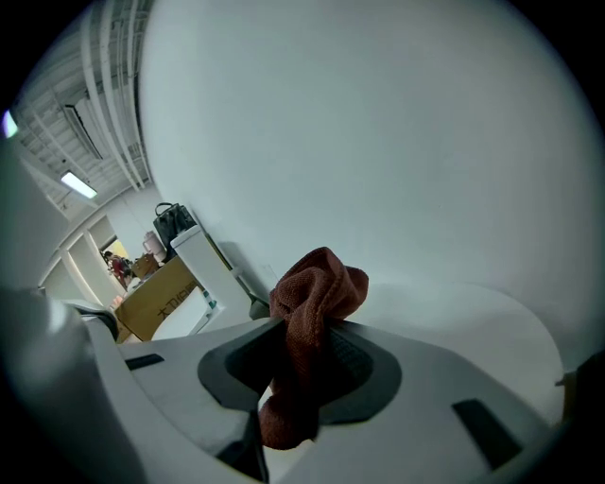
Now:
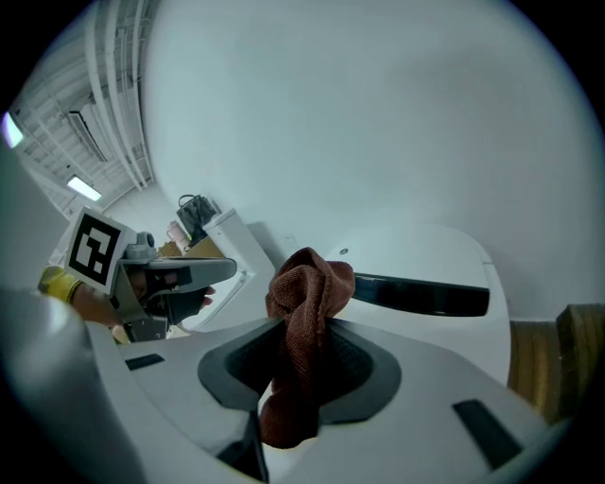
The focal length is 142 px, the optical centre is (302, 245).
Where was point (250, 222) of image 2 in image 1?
[223, 241]
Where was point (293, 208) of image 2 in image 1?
[265, 233]
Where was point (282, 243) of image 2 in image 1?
[260, 271]
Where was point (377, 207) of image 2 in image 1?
[396, 251]
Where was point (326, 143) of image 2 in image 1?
[303, 126]
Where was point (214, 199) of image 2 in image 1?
[194, 210]
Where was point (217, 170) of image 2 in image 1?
[189, 177]
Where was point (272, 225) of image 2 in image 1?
[246, 249]
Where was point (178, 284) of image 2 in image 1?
moved
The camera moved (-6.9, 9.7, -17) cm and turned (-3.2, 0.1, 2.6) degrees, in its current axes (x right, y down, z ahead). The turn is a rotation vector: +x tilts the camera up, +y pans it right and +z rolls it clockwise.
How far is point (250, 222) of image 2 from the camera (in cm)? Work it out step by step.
Same point in image 1: (223, 241)
Lens distortion: small
With the camera's turn undone = (223, 241) rotated by (3.2, -0.1, -2.6) degrees = (222, 237)
Parallax in x = 222 − 250 = -28 px
Pixels from centre = 222 − 302 = -80 px
Depth = (focal length × move right − pixels from centre × move ahead) / parallax = (142 × (-6.9) − (-80) × (-17)) / (-28) = (-979.8 − 1360) / (-28) = -2339.8 / (-28) = 83.6 cm
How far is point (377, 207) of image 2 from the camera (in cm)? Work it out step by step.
Same point in image 1: (396, 251)
Lens distortion: too large to triangulate
Estimated depth ≈ 35.6 cm
